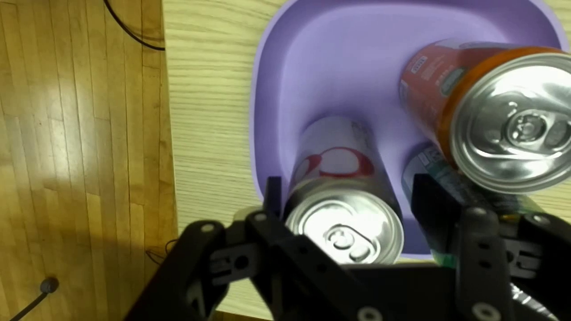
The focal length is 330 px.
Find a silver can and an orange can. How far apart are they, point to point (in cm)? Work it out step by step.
Silver can: at (341, 205), depth ~ 13.9 cm
Orange can: at (482, 107), depth ~ 12.1 cm
Offset across the image ~ 6.3 cm
Depth offset = 13.9 - 12.1 = 1.8 cm
Total distance = sqrt(offset across the image**2 + depth offset**2) = sqrt(6.3**2 + 1.8**2) = 6.6 cm
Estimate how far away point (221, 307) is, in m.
0.331
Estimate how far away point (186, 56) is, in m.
0.239
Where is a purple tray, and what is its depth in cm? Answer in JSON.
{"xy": [337, 47], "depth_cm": 21.8}
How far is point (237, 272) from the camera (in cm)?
11.3
